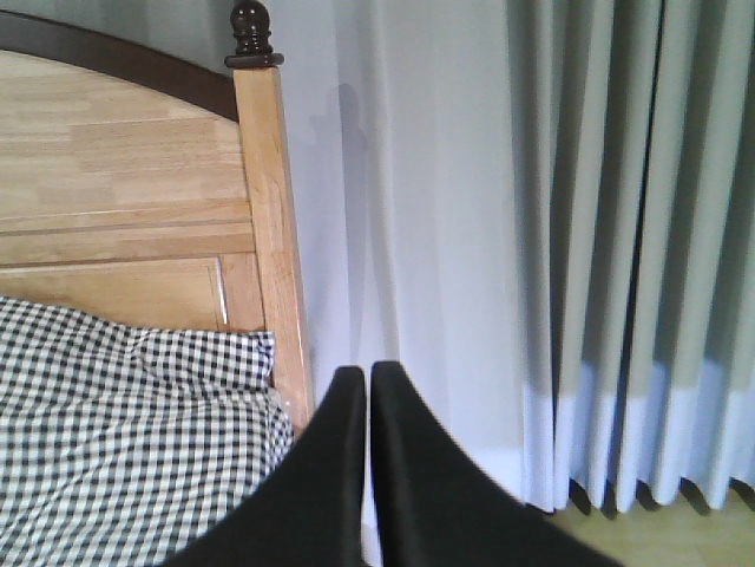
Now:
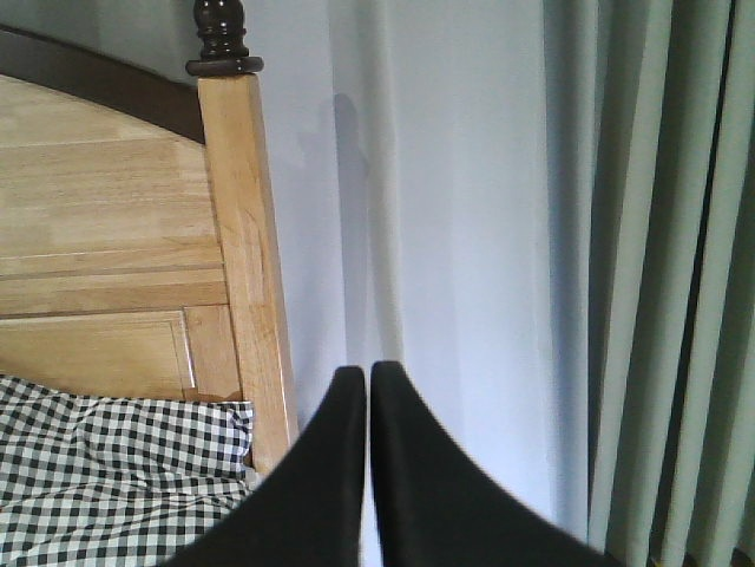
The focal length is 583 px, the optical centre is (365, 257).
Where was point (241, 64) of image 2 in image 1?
[267, 59]
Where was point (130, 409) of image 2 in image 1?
[175, 337]
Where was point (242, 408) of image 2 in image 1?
[265, 337]
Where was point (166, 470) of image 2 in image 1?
[206, 383]
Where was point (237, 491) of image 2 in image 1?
[262, 400]
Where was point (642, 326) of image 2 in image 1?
[597, 280]
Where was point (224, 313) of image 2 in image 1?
[252, 259]
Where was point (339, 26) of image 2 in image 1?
[343, 28]
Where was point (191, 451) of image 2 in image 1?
[225, 370]
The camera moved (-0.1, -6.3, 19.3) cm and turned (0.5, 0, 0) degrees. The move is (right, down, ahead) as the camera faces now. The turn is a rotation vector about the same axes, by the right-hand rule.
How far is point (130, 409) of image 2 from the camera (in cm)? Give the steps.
Match in image 1: (175, 337)
Lens distortion: small
With the camera's turn undone = (175, 337) rotated by (-0.5, 0, 0) degrees = (175, 342)
Disparity in y = 342 - 409 = -67 px
Pixels from centre = 342 - 257 = 85 px
Depth = (focal length × move down - pixels from centre × move ahead) / disparity = (583 × (-6.3) - 85 × 19.3) / (-67) = (-3672.9 - 1640.5) / (-67) = -5313.4 / (-67) = 79.3 cm
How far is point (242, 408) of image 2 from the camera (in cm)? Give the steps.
Match in image 1: (265, 337)
Lens distortion: small
With the camera's turn undone = (265, 337) rotated by (-0.5, 0, 0) degrees = (265, 342)
Disparity in y = 342 - 408 = -66 px
Pixels from centre = 342 - 257 = 85 px
Depth = (focal length × move down - pixels from centre × move ahead) / disparity = (583 × (-6.3) - 85 × 19.3) / (-66) = (-3672.9 - 1640.5) / (-66) = -5313.4 / (-66) = 80.5 cm
